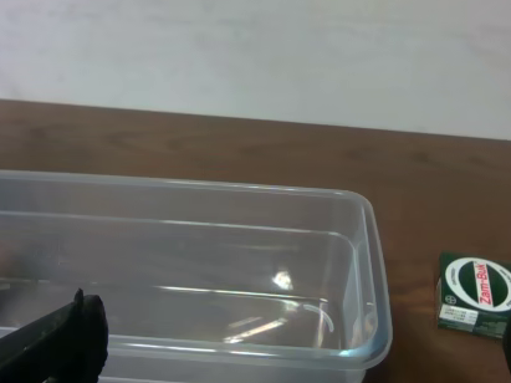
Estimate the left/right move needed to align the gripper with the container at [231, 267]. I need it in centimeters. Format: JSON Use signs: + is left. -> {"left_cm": 6}
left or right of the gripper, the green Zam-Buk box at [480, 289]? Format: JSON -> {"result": "right"}
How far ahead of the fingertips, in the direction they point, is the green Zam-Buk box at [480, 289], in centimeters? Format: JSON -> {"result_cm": 17}
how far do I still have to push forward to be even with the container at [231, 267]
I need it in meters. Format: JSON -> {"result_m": 0.18}
